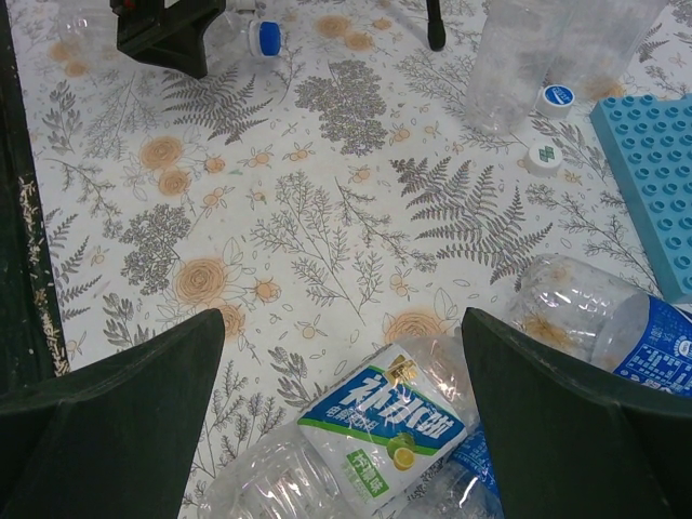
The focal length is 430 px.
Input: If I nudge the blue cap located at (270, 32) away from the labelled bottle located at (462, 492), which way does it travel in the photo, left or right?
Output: left
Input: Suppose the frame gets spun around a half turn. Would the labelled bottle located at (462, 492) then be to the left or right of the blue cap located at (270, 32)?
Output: left
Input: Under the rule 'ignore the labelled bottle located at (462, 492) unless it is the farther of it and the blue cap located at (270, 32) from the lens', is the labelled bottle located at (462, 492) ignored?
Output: yes
